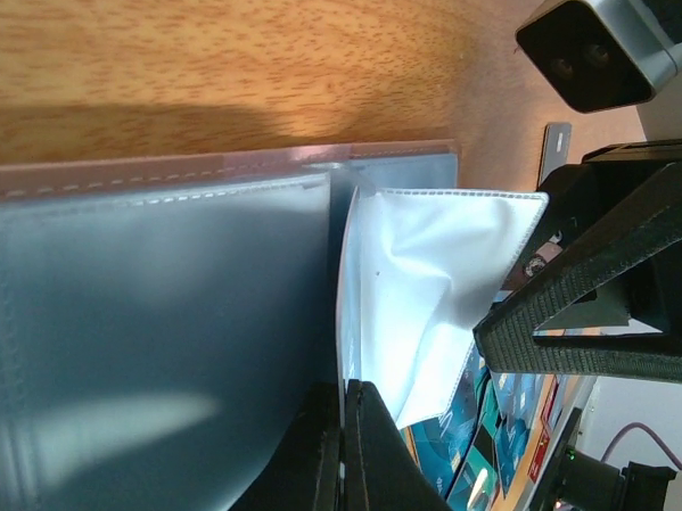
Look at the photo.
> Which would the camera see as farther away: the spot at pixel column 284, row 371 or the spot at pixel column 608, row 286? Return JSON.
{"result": "spot at pixel column 608, row 286"}
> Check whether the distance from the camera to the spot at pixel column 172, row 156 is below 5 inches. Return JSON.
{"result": true}
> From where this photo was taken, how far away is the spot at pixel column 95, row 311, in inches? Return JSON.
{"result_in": 2.7}
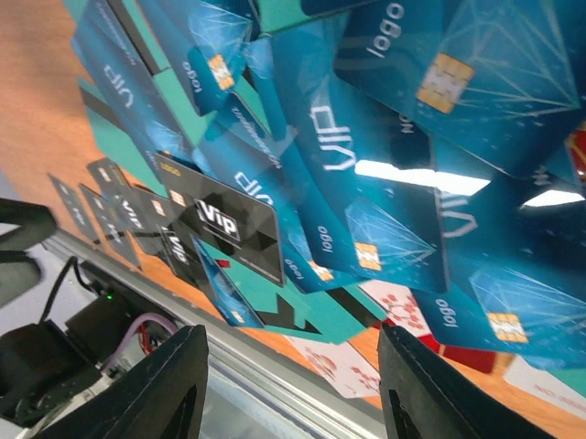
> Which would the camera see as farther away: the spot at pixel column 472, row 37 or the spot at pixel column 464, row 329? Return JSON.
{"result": "spot at pixel column 464, row 329"}
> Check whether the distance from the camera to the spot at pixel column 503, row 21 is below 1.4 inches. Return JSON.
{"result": false}
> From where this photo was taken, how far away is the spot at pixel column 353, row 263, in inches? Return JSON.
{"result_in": 5.2}
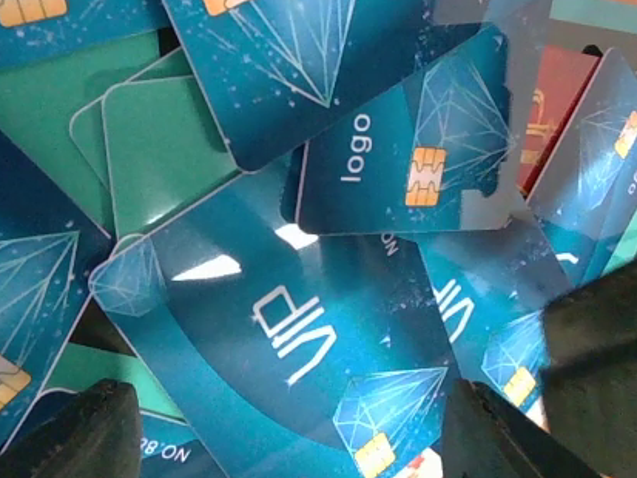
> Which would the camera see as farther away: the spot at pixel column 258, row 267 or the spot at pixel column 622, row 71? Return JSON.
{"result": "spot at pixel column 622, row 71"}
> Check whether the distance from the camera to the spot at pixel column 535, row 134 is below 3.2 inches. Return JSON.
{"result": false}
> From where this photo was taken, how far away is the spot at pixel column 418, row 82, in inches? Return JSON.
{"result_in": 4.1}
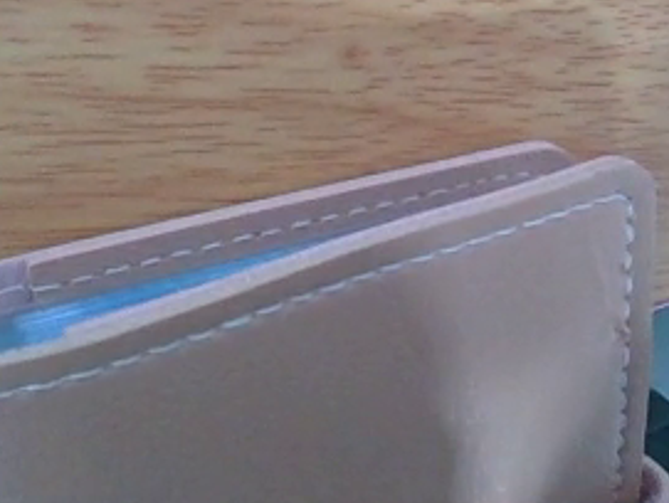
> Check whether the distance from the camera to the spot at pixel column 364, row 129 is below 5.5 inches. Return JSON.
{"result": true}
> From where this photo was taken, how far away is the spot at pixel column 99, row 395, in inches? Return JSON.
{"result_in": 3.2}
